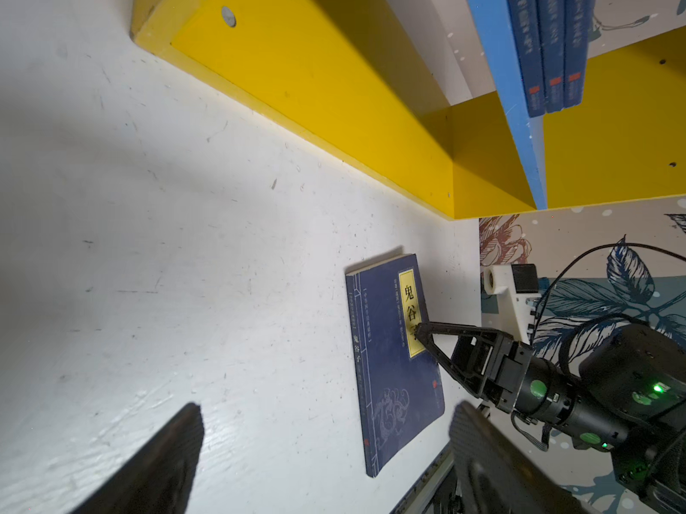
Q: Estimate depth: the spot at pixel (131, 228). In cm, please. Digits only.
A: 12.9
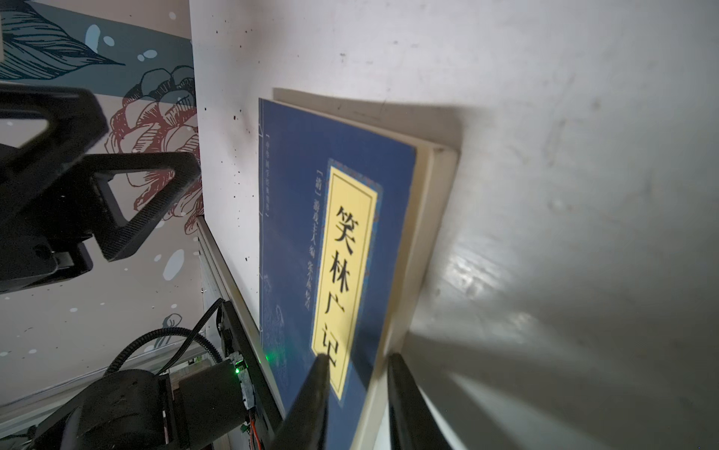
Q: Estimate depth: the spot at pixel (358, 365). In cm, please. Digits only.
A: 10.1
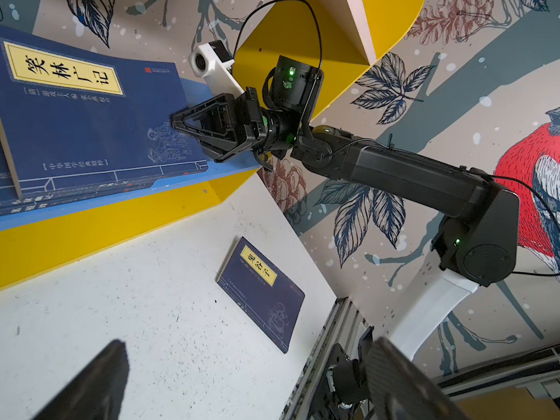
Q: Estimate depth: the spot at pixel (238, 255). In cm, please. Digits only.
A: 58.1
